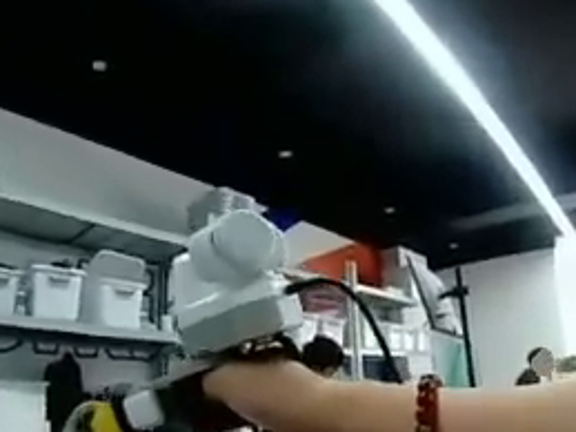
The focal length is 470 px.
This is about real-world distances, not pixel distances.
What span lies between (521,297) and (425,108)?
321.0 cm

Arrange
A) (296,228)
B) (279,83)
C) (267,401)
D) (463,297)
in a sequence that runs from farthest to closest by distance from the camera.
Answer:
(296,228) > (279,83) > (463,297) > (267,401)

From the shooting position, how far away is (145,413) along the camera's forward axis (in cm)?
25.9

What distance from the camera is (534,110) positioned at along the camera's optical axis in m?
3.097

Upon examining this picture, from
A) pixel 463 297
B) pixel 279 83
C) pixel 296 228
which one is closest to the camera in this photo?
pixel 463 297

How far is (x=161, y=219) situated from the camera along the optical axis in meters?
3.404

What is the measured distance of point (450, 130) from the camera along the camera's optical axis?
3408mm

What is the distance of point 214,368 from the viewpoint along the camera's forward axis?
261mm

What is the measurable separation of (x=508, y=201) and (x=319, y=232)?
6.483 ft

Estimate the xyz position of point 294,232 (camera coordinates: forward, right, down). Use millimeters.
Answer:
(4463, 63, 155)

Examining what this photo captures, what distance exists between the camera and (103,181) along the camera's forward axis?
10.245ft

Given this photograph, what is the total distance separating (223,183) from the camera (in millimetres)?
3929

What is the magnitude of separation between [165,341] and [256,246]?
2538 mm

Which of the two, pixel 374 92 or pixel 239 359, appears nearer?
pixel 239 359

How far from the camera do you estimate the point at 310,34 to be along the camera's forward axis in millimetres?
2578

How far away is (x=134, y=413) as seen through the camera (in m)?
0.262

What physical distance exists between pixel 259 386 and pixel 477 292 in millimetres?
5840

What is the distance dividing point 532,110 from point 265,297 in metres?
3.454

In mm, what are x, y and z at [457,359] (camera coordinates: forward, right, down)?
(2135, 820, 708)

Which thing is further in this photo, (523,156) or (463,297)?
(523,156)

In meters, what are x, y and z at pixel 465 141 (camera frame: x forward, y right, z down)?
(3.523, 1.370, -0.620)

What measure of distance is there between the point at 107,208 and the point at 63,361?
108.9cm

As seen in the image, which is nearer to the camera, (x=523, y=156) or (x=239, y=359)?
(x=239, y=359)
